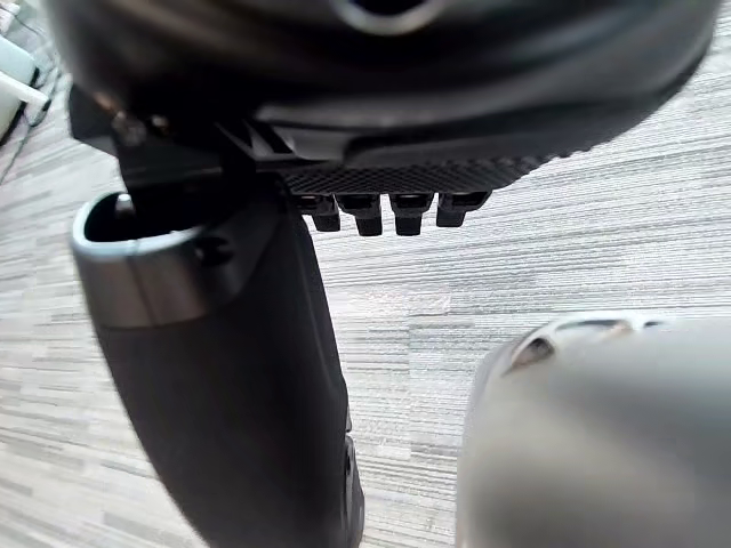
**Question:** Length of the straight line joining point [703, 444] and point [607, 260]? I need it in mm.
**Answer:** Looks like 487 millimetres.

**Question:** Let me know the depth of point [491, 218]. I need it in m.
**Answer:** 0.599 metres or so.

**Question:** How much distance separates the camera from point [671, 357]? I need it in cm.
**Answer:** Its depth is about 15.0 centimetres.

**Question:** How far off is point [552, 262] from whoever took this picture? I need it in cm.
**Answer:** Close to 55.0 centimetres.

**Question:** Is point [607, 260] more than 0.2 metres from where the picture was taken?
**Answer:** Yep.

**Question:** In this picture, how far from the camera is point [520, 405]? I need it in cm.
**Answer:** Depth: 15.8 centimetres.

